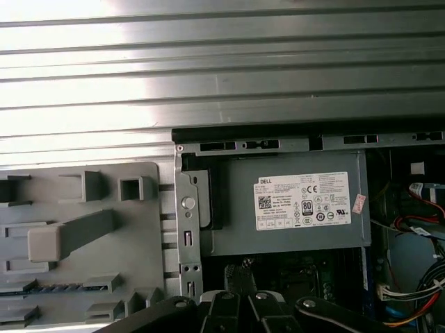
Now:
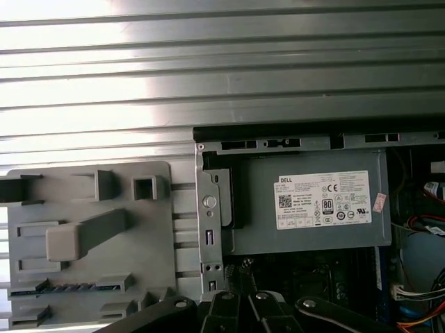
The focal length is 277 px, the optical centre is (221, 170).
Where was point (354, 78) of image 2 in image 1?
[342, 79]
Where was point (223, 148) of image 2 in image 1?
[202, 149]
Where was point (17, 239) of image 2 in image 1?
[4, 240]
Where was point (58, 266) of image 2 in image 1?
[45, 267]
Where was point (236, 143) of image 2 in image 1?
[214, 145]
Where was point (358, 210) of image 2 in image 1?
[337, 211]
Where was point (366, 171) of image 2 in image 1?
[345, 172]
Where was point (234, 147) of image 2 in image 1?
[213, 148]
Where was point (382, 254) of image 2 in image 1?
[368, 255]
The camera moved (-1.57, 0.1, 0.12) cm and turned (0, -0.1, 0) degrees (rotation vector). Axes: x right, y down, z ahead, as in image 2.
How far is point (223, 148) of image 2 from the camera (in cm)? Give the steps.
In image 1: (202, 149)
Lens distortion: small
Corrected for the turn = (202, 149) rotated by (0, 0.1, 0) degrees = (202, 149)
Shift in x = 202 - 223 = -21 px
Pixels from centre = 202 - 221 = -19 px
Depth = (focal length * move right - pixels from centre * move ahead) / shift = (277 * (-1.57) - (-19) * 0.12) / (-21) = (-434.89 - (-2.28)) / (-21) = -432.61 / (-21) = 20.6 cm
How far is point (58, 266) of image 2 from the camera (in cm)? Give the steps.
In image 1: (45, 267)
Lens distortion: small
Corrected for the turn = (45, 267) rotated by (0, 0.1, 0) degrees = (46, 267)
Shift in x = 46 - 58 = -12 px
Pixels from centre = 46 - 221 = -175 px
Depth = (focal length * move right - pixels from centre * move ahead) / shift = (277 * (-1.57) - (-175) * 0.12) / (-12) = (-434.89 - (-21)) / (-12) = -413.89 / (-12) = 34.5 cm
